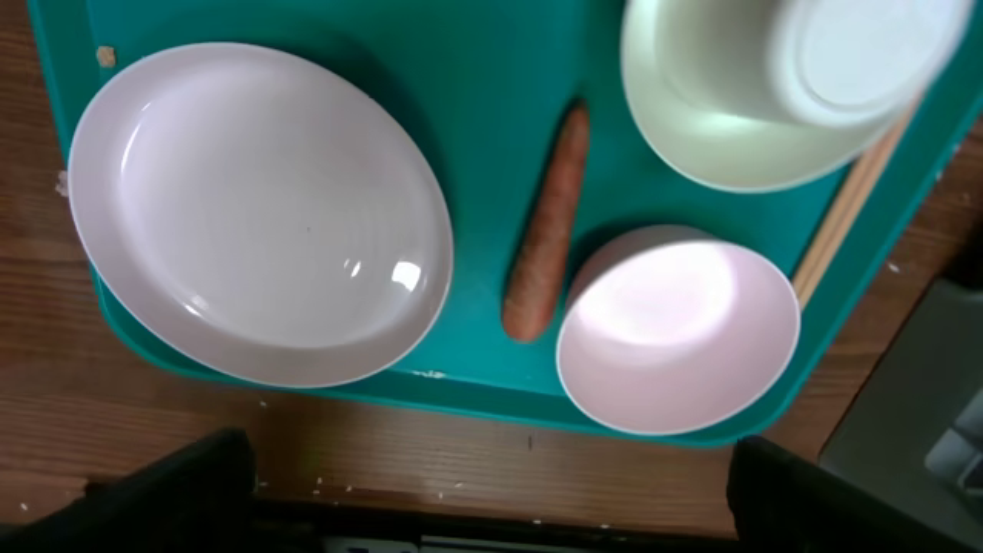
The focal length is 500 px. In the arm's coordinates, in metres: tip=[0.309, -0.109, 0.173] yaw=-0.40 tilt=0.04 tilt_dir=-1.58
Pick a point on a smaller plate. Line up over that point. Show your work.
Smaller plate: at (261, 209)
Where the gripper would land: (486, 176)
Error right in the picture ~ -0.116 m
Error up in the picture ~ -0.016 m
Picture right, in the arm's axes = (cos(yaw), sin(yaw)) = (cos(-0.40), sin(-0.40)) = (0.921, -0.389)
Picture up, in the arm's axes = (-sin(yaw), cos(yaw)) = (0.389, 0.921)
Move = error right * picture right + error up * picture up = -0.116 * (0.921, -0.389) + (-0.016) * (0.389, 0.921) = (-0.113, 0.030) m
New position = tip + move = (0.309, -0.109) + (-0.113, 0.030) = (0.196, -0.079) m
Distance to move = sqrt((-0.113)**2 + 0.030**2) = 0.117 m
Already lined up (within 0.02 m)? 0.117 >= 0.02, so no
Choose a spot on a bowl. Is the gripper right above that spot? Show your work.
Bowl: at (678, 340)
Where the gripper would land: (486, 176)
Error right in the picture ~ 0.116 m
Error up in the picture ~ -0.100 m
Picture right, in the arm's axes = (cos(yaw), sin(yaw)) = (cos(-0.40), sin(-0.40)) = (0.921, -0.389)
Picture up, in the arm's axes = (-sin(yaw), cos(yaw)) = (0.389, 0.921)
Move = error right * picture right + error up * picture up = 0.116 * (0.921, -0.389) + (-0.100) * (0.389, 0.921) = (0.068, -0.137) m
New position = tip + move = (0.309, -0.109) + (0.068, -0.137) = (0.377, -0.246) m
Distance to move = sqrt(0.068**2 + (-0.137)**2) = 0.153 m
Lined up (within 0.02 m)? 0.153 >= 0.02, so no
